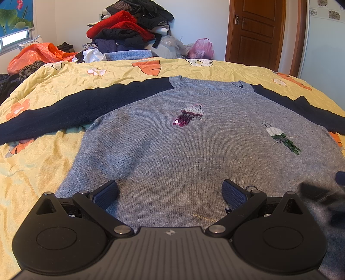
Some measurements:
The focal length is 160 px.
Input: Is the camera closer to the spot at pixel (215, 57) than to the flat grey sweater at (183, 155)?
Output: No.
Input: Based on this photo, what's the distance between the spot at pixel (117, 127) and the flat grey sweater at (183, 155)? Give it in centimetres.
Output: 9.3 cm.
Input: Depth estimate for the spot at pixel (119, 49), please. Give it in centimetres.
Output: 124.6 cm.
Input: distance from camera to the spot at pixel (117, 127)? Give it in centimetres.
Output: 20.1 cm.
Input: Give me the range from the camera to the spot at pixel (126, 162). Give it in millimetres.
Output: 162 mm.
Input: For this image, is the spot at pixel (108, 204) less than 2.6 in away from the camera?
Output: No.
